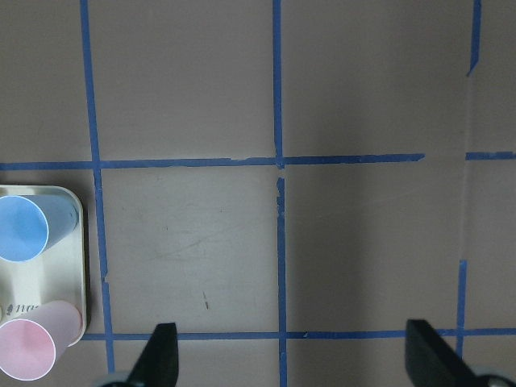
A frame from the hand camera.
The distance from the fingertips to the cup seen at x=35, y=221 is 448 mm.
